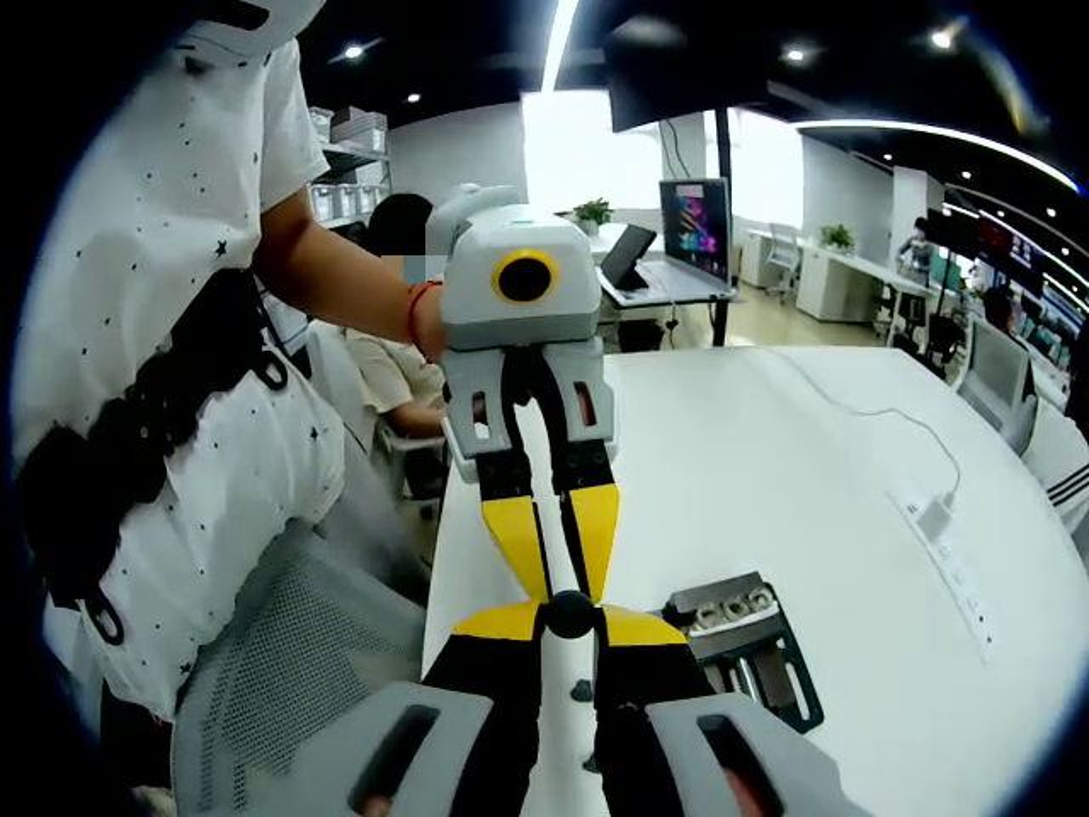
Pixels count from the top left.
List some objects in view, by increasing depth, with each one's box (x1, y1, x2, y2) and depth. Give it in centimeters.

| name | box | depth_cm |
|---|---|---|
| small black part | [544, 591, 596, 640] | 11.5 |
| computer monitor | [660, 179, 730, 283] | 66.5 |
| computer monitor | [601, 225, 657, 291] | 75.1 |
| white storage box | [310, 184, 335, 221] | 133.5 |
| white storage box | [334, 184, 357, 218] | 163.1 |
| white storage box | [356, 186, 378, 214] | 193.6 |
| green potted plant | [820, 225, 854, 255] | 241.3 |
| green potted plant | [573, 197, 613, 237] | 263.5 |
| grey mesh chair | [766, 223, 801, 303] | 299.0 |

